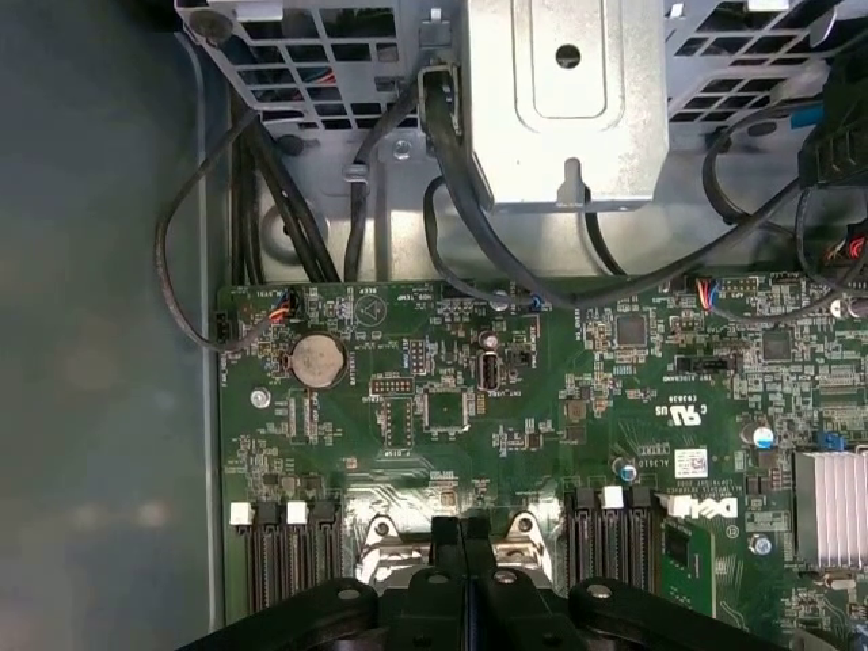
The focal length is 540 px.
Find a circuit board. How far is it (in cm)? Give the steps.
Position in the image: (396, 406)
Endpoints: (223, 463), (792, 463)
Apparent size = 792 - 223 = 569 px
True size ≈ 22.4 cm
Depth = focal length × true size / apparent size = 540 × 22.4 / 569 = 21.3 cm
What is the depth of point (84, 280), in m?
0.13
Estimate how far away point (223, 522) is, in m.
0.21
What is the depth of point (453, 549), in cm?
13.4
